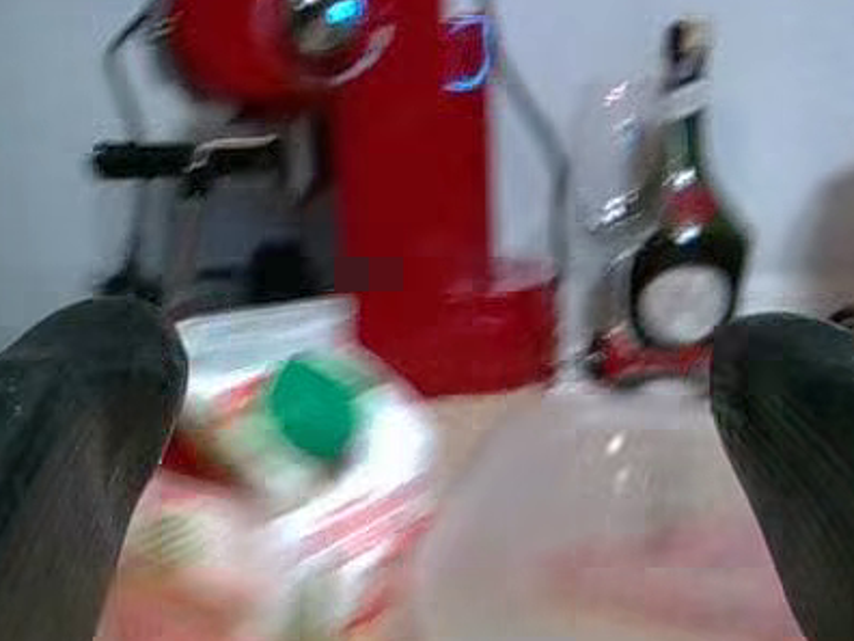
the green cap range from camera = 0.220 m.
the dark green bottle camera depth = 0.612 m.
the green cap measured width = 0.025 m.
